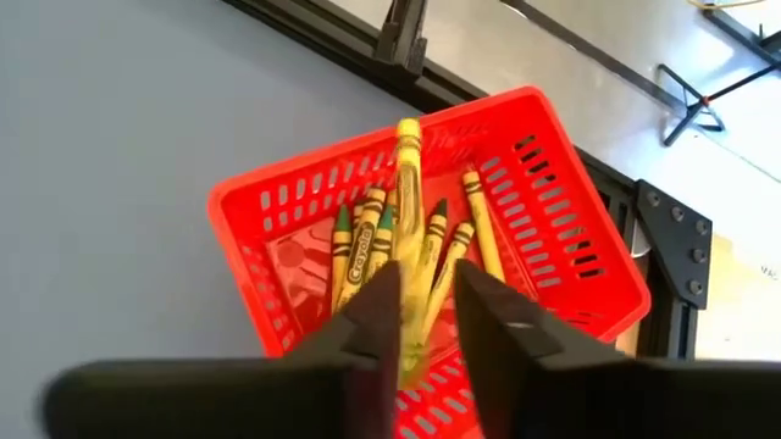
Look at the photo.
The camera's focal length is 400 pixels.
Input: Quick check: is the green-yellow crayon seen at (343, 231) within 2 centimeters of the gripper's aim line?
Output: no
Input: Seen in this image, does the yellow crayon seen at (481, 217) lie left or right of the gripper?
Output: right
